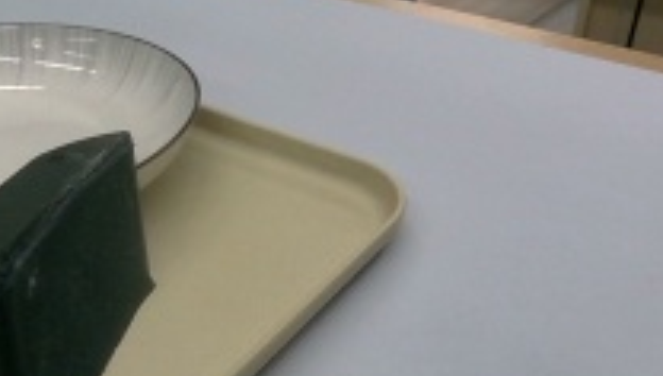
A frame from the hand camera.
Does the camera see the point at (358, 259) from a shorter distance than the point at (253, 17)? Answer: yep
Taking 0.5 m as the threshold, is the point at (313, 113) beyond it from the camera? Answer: nope
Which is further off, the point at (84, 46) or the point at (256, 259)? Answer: point at (84, 46)
